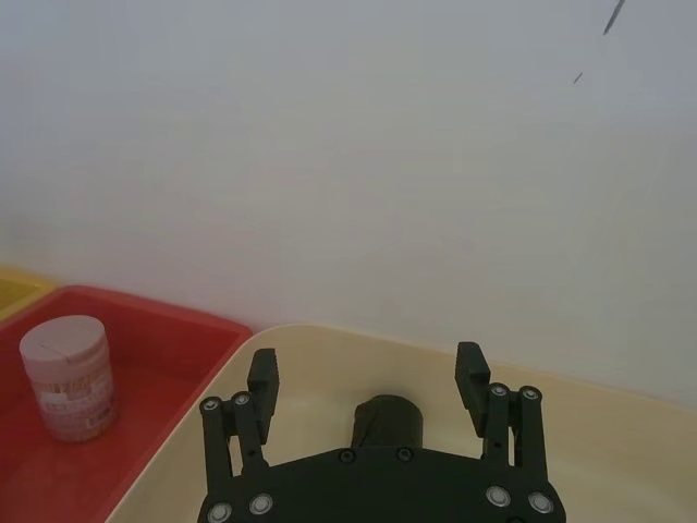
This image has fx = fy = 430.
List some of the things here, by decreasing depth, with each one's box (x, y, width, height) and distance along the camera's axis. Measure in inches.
1. yellow plastic bin: [0, 266, 57, 55]; 14.5 in
2. red plastic bin: [0, 287, 252, 236]; 14.4 in
3. beige plastic bin: [109, 326, 588, 197]; 12.7 in
4. black cylinder: [352, 396, 71, 52]; 12.6 in
5. pink plastic jar: [20, 316, 97, 125]; 10.9 in

